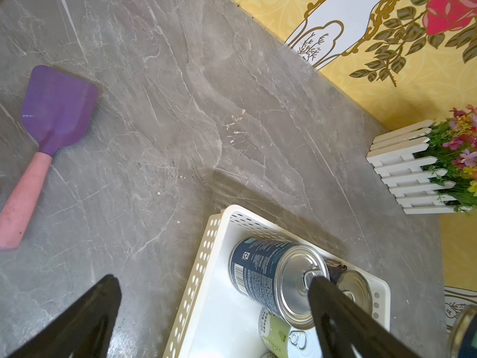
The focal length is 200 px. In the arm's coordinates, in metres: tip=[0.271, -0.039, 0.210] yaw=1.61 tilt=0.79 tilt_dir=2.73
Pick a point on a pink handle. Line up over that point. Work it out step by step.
Pink handle: pixel (26, 198)
Where the gripper would land: (151, 244)
Gap right in the image ≈ -0.137 m
Gap up in the image ≈ 0.052 m
Image right, in the arm's axes = (cos(yaw), sin(yaw)) = (cos(1.61), sin(1.61)) = (-0.039, 0.999)
Image up, in the arm's axes = (-sin(yaw), cos(yaw)) = (-0.999, -0.039)
Move = gap right * image right + gap up * image up = -0.137 * (-0.039, 0.999) + 0.052 * (-0.999, -0.039) = (-0.047, -0.139) m
New position = tip + move = (0.271, -0.039) + (-0.047, -0.139) = (0.224, -0.178) m
Distance to move = sqrt((-0.047)^2 + (-0.139)^2) = 0.147 m
Lined up to begin with (within 0.02 m)? 0.147 >= 0.02, so no
